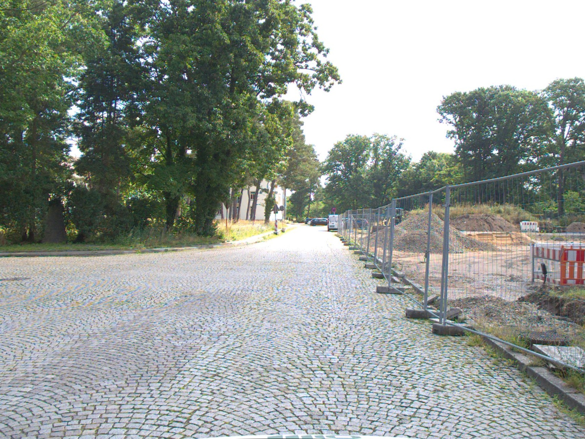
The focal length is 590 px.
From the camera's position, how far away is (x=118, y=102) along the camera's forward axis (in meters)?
32.7

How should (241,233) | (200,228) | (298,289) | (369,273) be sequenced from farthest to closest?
(241,233) → (200,228) → (369,273) → (298,289)

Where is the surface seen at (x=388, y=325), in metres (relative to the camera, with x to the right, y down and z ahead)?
(1.40, 1.47, 8.63)

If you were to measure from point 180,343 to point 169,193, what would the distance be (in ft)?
104

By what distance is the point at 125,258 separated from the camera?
22.9 metres

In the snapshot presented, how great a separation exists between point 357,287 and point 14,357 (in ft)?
27.3

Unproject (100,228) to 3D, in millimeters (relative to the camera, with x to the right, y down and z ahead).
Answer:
(-10416, 452, 31860)

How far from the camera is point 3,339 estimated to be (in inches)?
290

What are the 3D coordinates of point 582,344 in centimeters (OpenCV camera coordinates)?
(319, 131, 657)

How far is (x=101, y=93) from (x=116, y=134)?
96.3 inches

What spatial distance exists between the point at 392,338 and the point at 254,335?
70.3 inches

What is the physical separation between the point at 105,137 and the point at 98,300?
2584 cm

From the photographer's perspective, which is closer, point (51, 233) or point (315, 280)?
point (315, 280)

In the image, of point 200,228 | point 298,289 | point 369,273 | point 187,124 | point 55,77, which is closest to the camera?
point 298,289

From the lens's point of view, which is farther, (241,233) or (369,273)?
(241,233)

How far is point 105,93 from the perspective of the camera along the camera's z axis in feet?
107

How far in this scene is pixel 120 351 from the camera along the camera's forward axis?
662cm

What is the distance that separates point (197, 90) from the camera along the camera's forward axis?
30548 millimetres

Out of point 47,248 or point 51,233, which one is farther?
point 51,233

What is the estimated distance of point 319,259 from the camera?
2213 centimetres

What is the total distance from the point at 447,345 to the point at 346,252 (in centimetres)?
1963

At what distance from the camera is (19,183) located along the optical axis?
3104 cm

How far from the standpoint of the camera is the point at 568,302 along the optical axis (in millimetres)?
10404
